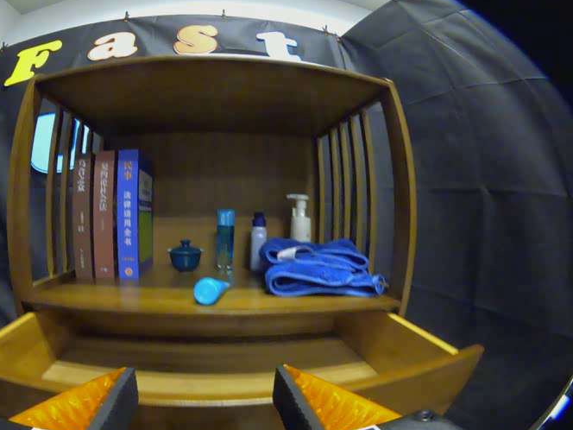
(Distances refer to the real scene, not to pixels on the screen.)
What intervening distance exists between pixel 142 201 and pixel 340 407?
1.712 ft

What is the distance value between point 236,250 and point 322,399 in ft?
1.84

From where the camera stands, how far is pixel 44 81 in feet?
0.85

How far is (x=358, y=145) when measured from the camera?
20.29 inches

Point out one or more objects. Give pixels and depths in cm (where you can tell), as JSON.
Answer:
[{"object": "countertop", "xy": [166, 300], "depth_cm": 33.9}, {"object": "folded blue towel", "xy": [321, 269], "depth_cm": 40.5}, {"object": "small blue bottle", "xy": [210, 289], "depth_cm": 35.4}, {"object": "pulled-out drawer", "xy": [209, 384]}]

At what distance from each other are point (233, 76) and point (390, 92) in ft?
0.74

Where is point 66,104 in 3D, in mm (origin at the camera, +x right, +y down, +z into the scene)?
(-353, -252, 352)

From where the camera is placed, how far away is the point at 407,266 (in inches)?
14.58

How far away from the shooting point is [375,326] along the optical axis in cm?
39.4

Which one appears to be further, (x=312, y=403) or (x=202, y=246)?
(x=202, y=246)

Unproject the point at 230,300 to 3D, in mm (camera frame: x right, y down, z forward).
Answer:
(-74, 134, 369)

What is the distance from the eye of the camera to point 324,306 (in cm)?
35.9

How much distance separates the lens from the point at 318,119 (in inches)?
21.38

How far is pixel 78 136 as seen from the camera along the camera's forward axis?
1.480ft

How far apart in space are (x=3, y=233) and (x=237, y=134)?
42.30 inches

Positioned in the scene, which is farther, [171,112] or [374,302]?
[171,112]

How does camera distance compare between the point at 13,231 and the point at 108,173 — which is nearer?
the point at 13,231

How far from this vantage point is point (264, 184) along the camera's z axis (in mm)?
664
